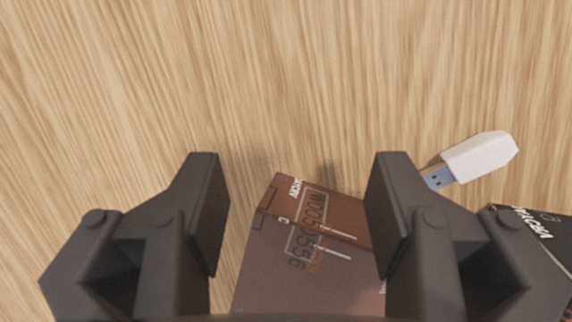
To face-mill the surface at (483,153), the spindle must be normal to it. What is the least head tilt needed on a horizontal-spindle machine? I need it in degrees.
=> 88
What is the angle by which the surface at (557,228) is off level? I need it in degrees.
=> 90
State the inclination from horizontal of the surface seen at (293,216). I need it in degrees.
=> 89
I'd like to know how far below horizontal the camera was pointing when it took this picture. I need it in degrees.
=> 64
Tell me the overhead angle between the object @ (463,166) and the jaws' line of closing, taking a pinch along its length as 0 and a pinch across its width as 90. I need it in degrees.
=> 36
